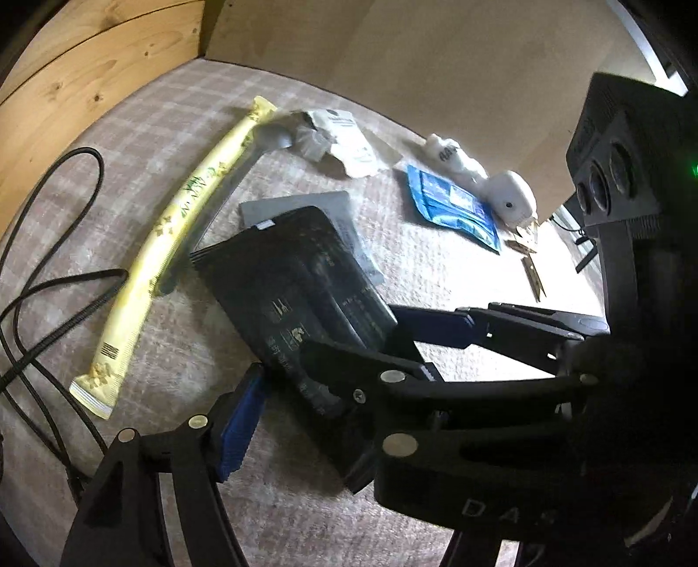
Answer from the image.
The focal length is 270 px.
(1) Pixel (x=332, y=219) vs pixel (x=389, y=414): is the first one nearer the camera? Return a boolean.
Solution: False
(2) Could you tell me how far apart pixel (x=452, y=264) and pixel (x=358, y=108) really are? Spell it out.
Solution: Twenty-one centimetres
(3) In three-dimensional space, how far apart are pixel (x=339, y=281) and pixel (x=389, y=414)? Spell it out.
Solution: Eight centimetres
(4) Who's closer to the camera, pixel (x=560, y=194) or pixel (x=452, y=264)?
Solution: Pixel (x=452, y=264)
(5) Along the viewing direction, how far away is pixel (x=327, y=132)? Spell it out.
Solution: Nineteen centimetres
(6) Roughly how far is pixel (x=327, y=132) from pixel (x=560, y=194) in the actual scene? Spell it out.
Solution: Thirty-six centimetres
(7) From the camera, how far is pixel (x=339, y=281)? Spell it out.
Solution: Thirteen centimetres
